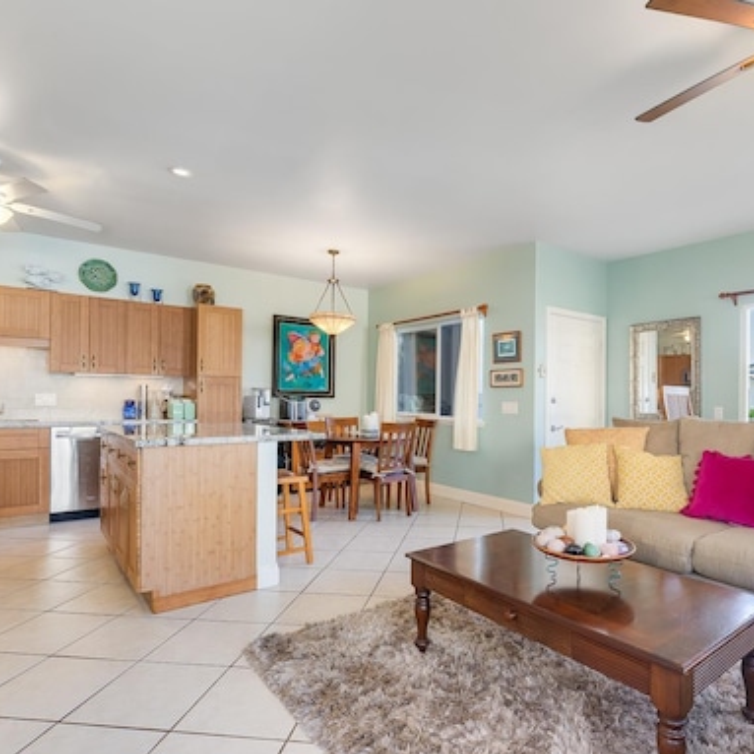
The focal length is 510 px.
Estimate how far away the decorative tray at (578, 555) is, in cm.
180.0
